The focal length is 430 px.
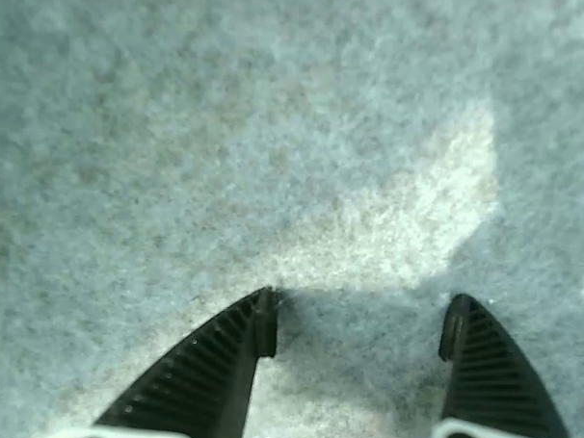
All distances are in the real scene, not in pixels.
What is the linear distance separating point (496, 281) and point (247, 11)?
9.1cm

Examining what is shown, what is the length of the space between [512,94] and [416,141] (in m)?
0.023

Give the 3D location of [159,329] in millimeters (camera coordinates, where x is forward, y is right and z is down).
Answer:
(126, -38, 32)

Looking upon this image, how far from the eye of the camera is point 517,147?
3.98 inches

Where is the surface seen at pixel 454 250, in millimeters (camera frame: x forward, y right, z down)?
(112, 42, 8)

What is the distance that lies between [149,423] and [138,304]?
0.050m

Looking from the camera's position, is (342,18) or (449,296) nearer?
(342,18)

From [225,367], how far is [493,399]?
5.4cm

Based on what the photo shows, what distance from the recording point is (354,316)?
0.121m

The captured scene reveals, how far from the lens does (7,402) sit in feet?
0.463

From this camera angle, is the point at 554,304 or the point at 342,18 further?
the point at 554,304

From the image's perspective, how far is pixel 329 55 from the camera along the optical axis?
97 millimetres

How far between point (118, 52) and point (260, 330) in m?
0.072

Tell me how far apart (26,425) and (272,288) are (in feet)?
0.321

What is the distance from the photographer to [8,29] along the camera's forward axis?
100 mm

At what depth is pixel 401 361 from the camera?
126 mm

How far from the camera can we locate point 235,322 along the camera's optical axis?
0.349ft

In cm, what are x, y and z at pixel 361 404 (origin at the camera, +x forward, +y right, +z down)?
(13.3, 2.1, 5.7)

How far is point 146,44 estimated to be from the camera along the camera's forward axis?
0.324ft

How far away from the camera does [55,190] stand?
0.371 ft
